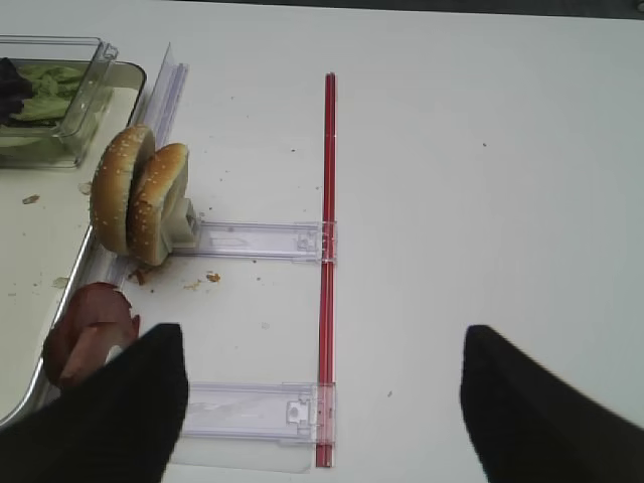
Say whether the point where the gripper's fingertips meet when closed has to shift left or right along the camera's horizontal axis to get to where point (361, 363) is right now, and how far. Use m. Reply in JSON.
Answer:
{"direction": "right", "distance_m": 0.026}

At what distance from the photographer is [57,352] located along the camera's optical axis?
294 millimetres

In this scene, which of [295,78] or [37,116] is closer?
[37,116]

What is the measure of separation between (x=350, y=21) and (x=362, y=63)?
8.7 centimetres

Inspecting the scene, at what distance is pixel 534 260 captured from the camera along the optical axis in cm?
40.6

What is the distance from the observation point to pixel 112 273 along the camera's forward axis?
1.268 ft

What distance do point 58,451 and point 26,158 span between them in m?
0.45

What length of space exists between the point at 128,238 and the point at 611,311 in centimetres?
36.2

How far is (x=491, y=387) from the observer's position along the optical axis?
0.329 feet

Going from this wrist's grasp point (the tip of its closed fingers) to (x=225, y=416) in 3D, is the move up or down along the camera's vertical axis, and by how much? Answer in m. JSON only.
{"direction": "down", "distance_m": 0.092}

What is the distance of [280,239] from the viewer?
16.13 inches

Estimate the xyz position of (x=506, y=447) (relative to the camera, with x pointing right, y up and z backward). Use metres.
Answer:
(0.035, -0.042, -0.095)

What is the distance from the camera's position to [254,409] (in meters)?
0.33

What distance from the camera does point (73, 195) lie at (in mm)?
429

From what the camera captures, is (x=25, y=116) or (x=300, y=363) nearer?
(x=300, y=363)

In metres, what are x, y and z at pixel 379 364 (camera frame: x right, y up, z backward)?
(0.039, -0.098, -0.349)

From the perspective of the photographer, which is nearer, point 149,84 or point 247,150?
point 247,150

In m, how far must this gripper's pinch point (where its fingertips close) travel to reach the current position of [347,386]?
0.23

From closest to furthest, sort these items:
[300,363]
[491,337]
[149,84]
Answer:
[491,337] < [300,363] < [149,84]

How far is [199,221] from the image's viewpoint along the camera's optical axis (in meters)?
0.41

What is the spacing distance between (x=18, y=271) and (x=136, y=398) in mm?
353

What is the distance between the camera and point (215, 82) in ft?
1.75

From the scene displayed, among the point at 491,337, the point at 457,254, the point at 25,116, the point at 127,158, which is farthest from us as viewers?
the point at 25,116

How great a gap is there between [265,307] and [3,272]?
20.4cm

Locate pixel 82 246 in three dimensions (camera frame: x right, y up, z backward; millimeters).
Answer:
(-182, -15, -370)

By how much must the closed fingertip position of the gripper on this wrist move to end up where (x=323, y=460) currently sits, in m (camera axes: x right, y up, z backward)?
(-0.001, -0.114, -0.191)

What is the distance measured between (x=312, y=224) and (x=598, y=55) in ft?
1.38
